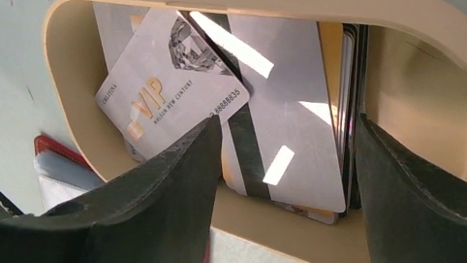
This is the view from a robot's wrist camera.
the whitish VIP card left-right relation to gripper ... left
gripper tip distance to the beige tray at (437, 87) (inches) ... 2.2
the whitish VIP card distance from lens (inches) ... 7.1
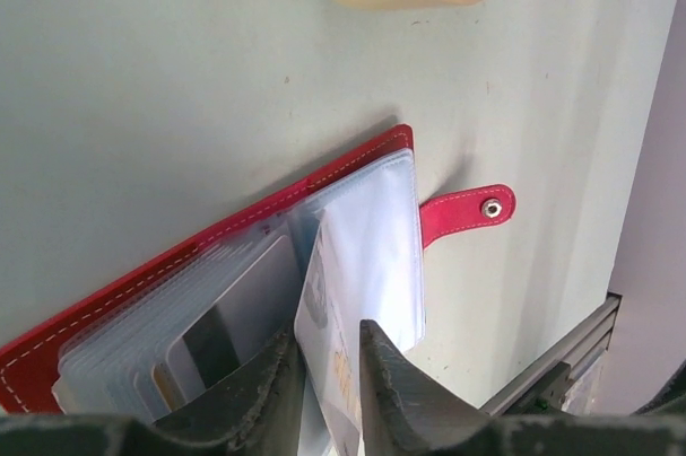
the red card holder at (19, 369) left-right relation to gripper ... left
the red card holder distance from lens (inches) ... 4.2
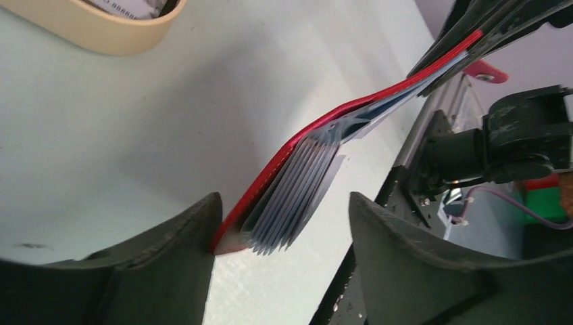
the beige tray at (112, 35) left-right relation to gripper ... left
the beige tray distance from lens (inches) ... 5.8
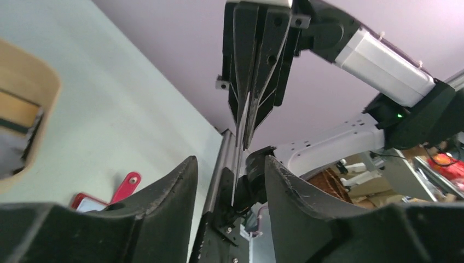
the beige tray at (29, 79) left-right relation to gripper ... left
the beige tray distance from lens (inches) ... 12.0
